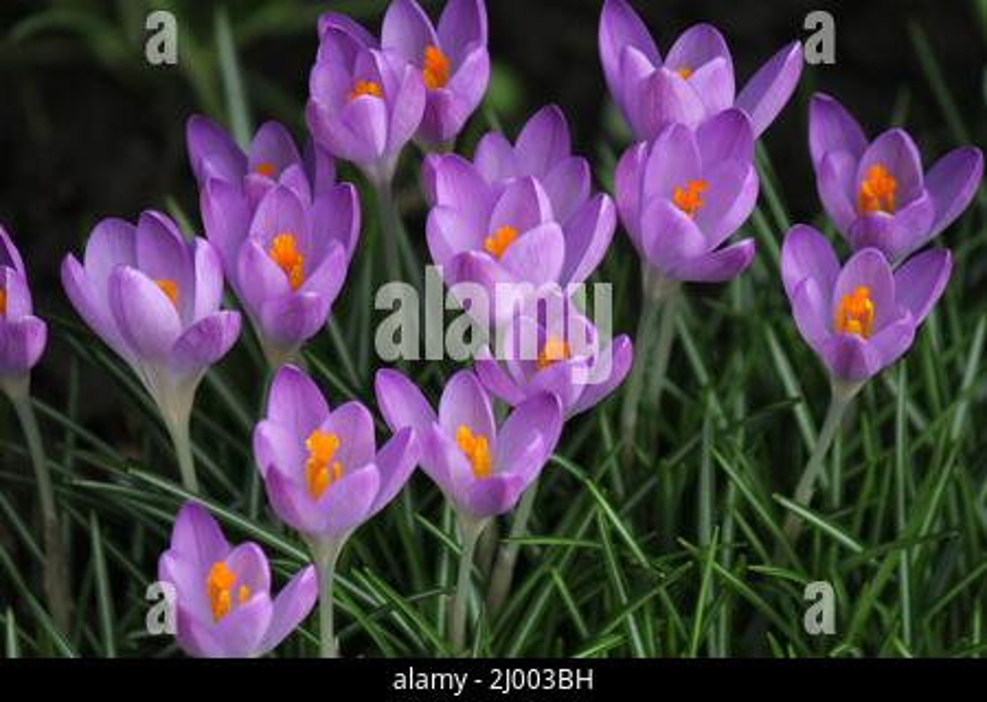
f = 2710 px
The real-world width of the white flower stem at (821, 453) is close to four millimetres.
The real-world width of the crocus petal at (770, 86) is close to twelve millimetres.
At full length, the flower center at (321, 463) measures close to eighteen millimetres.
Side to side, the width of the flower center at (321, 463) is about nine millimetres.
